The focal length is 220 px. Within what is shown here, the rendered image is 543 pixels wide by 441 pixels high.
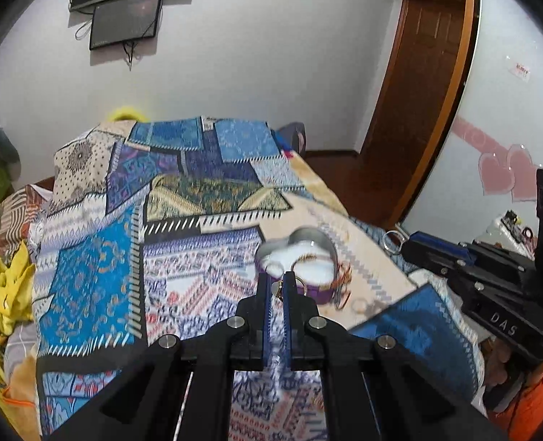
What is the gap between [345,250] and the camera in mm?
303

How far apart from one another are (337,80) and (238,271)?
5.942 feet

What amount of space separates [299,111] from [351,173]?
2.418ft

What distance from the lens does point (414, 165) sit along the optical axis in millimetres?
1501

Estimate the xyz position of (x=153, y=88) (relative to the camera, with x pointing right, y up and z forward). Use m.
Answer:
(-0.697, 0.779, 0.996)

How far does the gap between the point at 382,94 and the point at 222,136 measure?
174.7cm

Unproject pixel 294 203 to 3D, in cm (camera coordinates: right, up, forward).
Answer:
(4.1, 3.1, 38.9)

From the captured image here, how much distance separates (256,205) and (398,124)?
6.032 feet

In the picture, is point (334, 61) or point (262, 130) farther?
point (334, 61)

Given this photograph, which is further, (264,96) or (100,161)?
(264,96)

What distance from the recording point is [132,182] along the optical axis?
0.371 meters

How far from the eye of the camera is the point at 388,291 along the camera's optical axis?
24.4 centimetres

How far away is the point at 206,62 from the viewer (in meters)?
1.039

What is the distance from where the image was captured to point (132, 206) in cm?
29.8

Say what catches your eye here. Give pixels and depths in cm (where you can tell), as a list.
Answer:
- purple heart-shaped tin (324,295): 22.9 cm
- red-and-gold bracelet (307,257)
- door (422,99): 127.6 cm
- small gold earring (277,288)
- purple stone (390,240)

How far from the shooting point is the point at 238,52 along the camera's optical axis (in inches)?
42.14

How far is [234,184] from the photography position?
15.55 inches

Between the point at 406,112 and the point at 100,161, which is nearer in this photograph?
the point at 100,161
